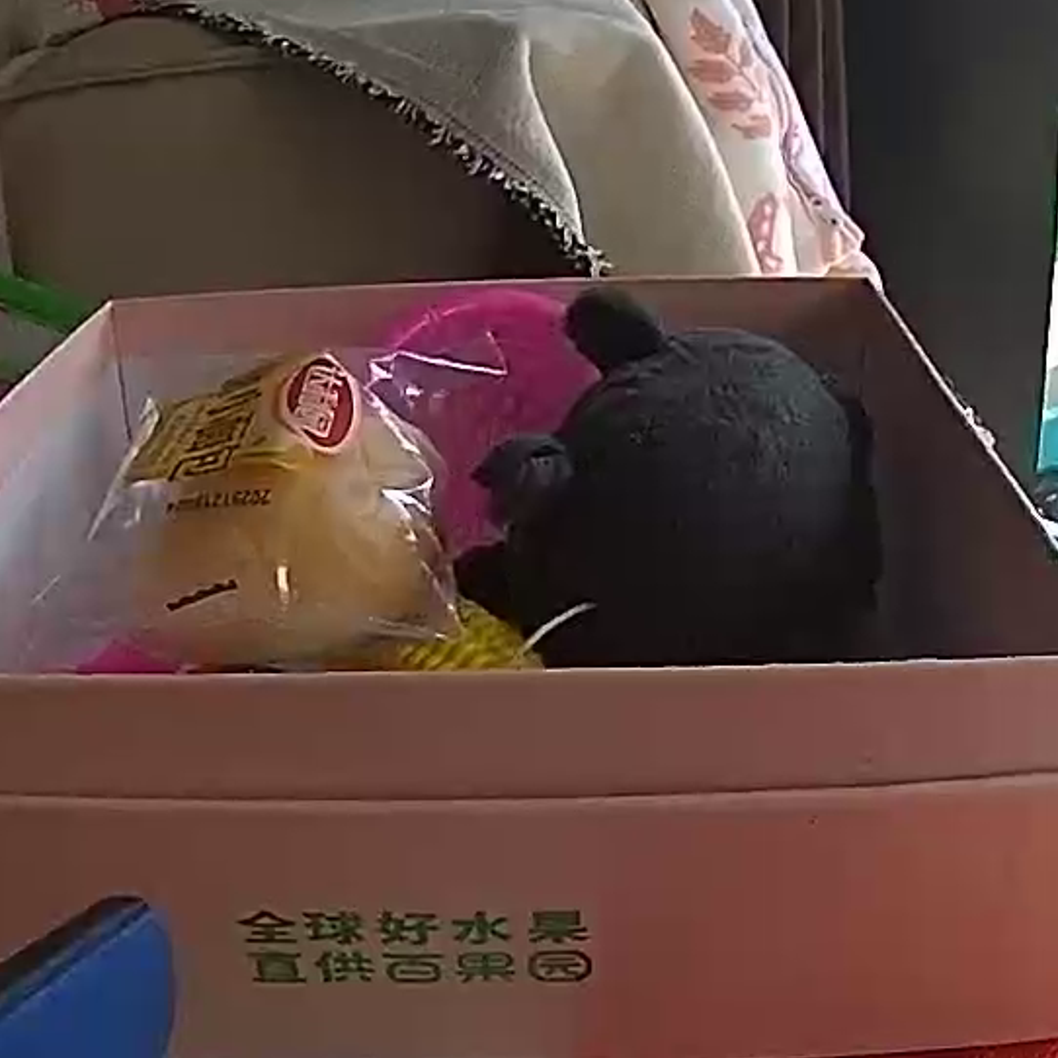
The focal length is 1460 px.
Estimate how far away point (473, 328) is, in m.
0.34
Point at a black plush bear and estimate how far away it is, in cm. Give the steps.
Position in the image: (701, 514)
Endpoints: (494, 449), (876, 566)
Span in pixels = √((876 - 494)² + (566 - 449)²) = 400 px
True span ≈ 7.6 cm
Depth = focal length · true span / span in pixels = 1460 · 7.6 / 400 = 27.7 cm
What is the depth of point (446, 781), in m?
0.19
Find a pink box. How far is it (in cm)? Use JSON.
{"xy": [537, 867], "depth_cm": 19.0}
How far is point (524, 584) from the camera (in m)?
0.27
